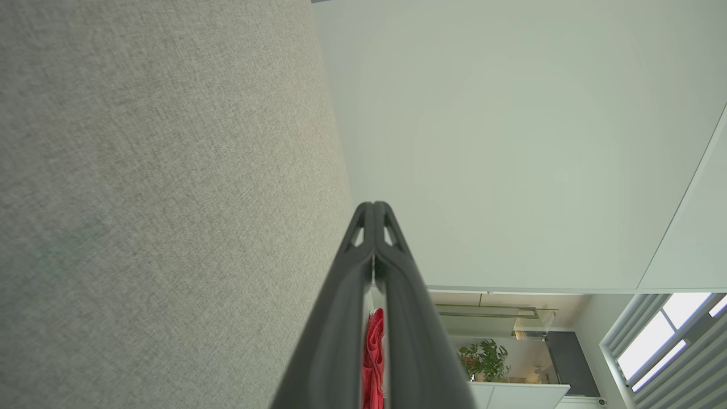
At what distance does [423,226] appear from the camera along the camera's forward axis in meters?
0.880

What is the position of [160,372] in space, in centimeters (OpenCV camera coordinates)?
(-10.6, 9.2, 14.1)

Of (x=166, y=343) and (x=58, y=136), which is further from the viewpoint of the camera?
(x=166, y=343)

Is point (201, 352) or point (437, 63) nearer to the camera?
point (201, 352)

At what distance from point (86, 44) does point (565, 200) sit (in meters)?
0.905

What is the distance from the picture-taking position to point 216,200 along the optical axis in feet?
0.553

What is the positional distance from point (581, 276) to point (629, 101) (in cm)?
53.9

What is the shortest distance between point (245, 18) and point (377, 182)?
0.653 m

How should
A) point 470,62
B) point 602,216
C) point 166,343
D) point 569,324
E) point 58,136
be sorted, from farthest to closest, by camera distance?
1. point 569,324
2. point 602,216
3. point 470,62
4. point 166,343
5. point 58,136

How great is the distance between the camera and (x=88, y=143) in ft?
0.352

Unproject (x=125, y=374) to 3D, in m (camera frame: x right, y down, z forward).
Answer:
(-0.112, 0.084, 0.126)

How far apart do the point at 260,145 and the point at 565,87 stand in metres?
0.669

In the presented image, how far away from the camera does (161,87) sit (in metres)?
0.134

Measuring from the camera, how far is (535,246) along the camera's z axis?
2.710ft

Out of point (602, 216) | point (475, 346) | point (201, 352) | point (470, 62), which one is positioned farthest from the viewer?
point (475, 346)

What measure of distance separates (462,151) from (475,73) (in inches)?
7.55

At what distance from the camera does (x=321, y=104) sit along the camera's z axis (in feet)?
1.119

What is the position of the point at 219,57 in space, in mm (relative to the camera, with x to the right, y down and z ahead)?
(-88, -88, 169)

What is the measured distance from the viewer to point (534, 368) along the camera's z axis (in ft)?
11.106

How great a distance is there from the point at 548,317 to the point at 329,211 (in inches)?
158.81

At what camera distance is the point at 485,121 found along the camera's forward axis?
2.203 ft

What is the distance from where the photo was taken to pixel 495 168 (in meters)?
0.729

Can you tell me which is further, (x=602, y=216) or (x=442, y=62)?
(x=602, y=216)
